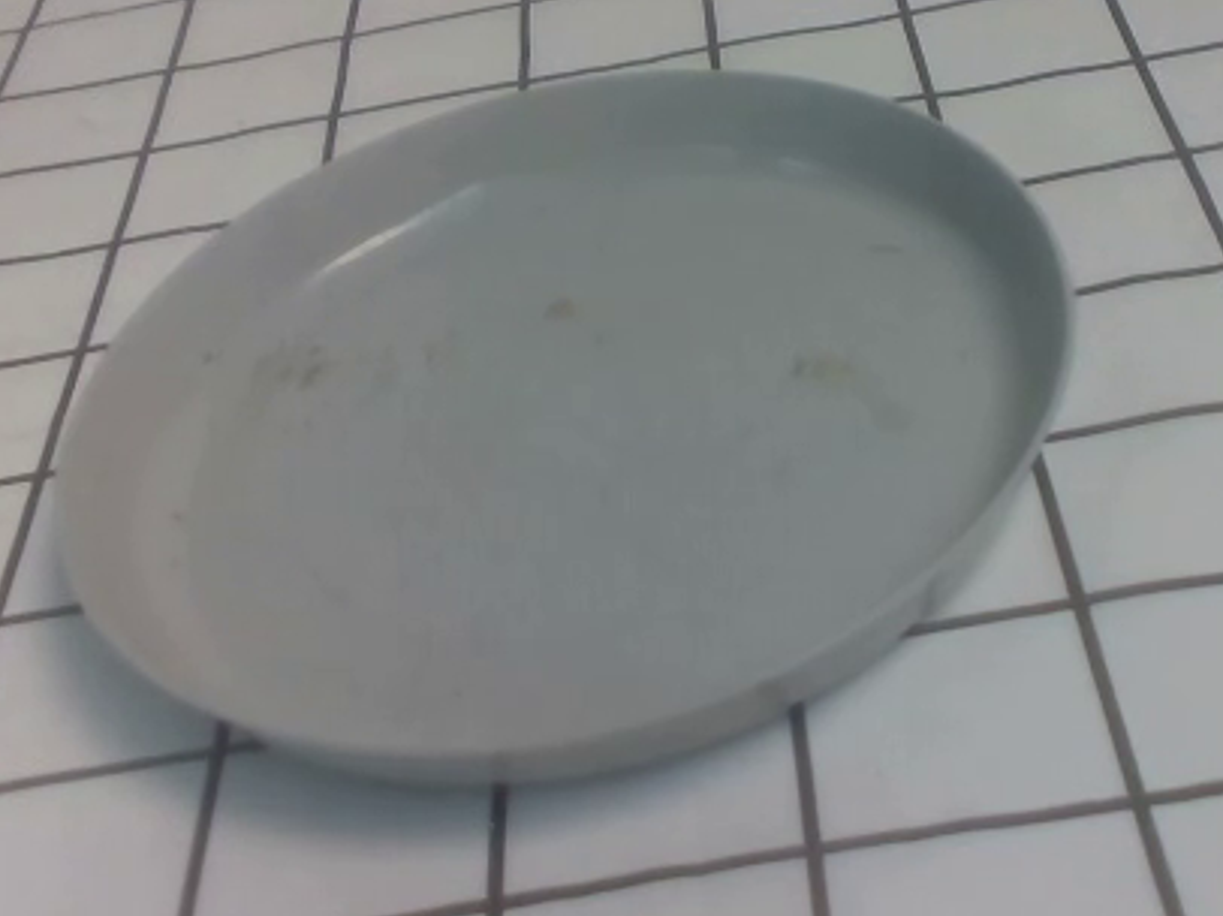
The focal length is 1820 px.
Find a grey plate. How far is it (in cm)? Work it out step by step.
Pixel: (585, 417)
Edge pixels: (63, 556), (1068, 305)
Size in pixels = √((1068 − 63)² + (556 − 305)²) = 1036 px
Physical size ≈ 19.4 cm
Distance = focal length × physical size / size in pixels = 1820 × 19.4 / 1036 = 34.1 cm
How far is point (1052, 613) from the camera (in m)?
0.312
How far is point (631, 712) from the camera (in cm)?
30.8
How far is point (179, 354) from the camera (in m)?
0.395
